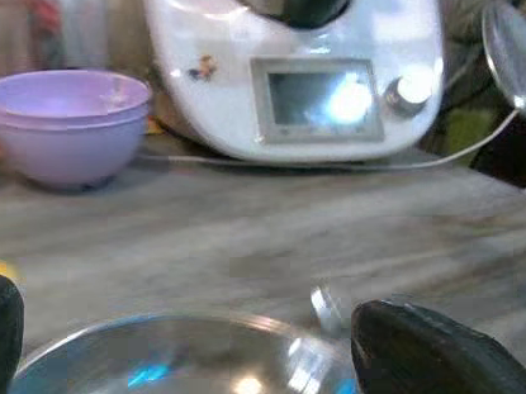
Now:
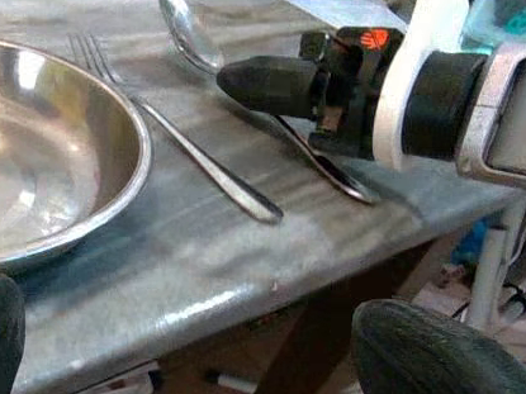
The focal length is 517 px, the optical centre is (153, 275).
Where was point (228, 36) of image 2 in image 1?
[479, 254]
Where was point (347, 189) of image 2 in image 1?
out of view
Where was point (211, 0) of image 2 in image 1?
[444, 207]
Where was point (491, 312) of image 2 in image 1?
out of view
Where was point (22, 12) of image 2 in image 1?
[250, 245]
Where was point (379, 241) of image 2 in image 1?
out of view
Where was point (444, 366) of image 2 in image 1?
on the gripper
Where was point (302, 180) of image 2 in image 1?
out of view
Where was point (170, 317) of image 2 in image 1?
out of view
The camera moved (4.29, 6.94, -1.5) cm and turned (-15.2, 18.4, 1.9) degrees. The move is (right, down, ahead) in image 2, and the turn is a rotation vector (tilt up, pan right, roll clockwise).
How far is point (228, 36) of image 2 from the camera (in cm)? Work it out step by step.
Match in image 1: (479, 254)
Lens distortion: small
Without the rotation = (479, 254) rotated by (15.2, -18.4, -1.9) degrees = (286, 116)
Parallax in y = 116 - 36 = 80 px
Pixels from centre = 116 - 275 = -159 px
Depth = (focal length * move down - pixels from centre * move ahead) / parallax = (517 * 6.94 - (-159) * (-1.5)) / 80 = (3587.98 - 238.5) / 80 = 3349.48 / 80 = 41.9 cm
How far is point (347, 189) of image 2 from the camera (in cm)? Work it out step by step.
Match in image 1: out of view, so can't triangulate
Estimated depth ≈ 26.9 cm
